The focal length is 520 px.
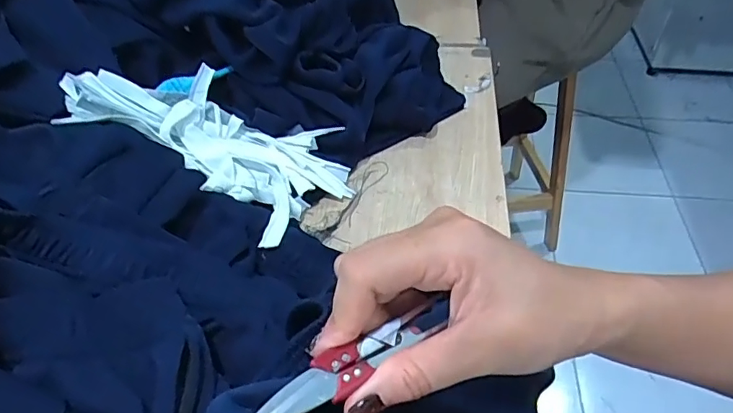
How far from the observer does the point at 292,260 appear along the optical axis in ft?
1.507

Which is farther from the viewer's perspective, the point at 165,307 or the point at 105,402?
the point at 165,307

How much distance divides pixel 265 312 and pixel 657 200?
152.7 cm

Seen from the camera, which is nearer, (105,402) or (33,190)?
(105,402)

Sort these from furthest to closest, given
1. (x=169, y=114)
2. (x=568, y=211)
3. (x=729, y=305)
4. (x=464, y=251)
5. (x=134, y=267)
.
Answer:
(x=568, y=211), (x=169, y=114), (x=134, y=267), (x=729, y=305), (x=464, y=251)

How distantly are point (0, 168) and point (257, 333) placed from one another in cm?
24.1

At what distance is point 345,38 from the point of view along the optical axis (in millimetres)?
590

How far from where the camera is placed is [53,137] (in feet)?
1.373

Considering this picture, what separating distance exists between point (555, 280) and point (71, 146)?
378mm

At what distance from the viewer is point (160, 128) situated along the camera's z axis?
1.680ft

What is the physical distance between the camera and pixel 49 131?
0.422 m

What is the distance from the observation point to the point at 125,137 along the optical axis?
1.496 feet

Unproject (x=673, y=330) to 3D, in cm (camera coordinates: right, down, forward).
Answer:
(15.0, 6.0, 25.6)

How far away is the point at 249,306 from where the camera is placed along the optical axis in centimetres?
37.2

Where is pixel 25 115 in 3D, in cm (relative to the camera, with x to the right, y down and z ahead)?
(-29.1, -7.8, 44.8)

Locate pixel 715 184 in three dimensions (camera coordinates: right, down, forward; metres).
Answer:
(1.069, -0.067, 1.607)

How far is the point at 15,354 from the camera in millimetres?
298

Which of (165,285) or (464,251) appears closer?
(464,251)

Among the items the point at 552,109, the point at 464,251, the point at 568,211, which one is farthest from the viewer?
the point at 552,109

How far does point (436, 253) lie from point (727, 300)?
0.631 feet

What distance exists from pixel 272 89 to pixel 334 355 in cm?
39.4

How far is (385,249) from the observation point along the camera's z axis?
0.199 meters

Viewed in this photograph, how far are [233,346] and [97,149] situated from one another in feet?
0.671
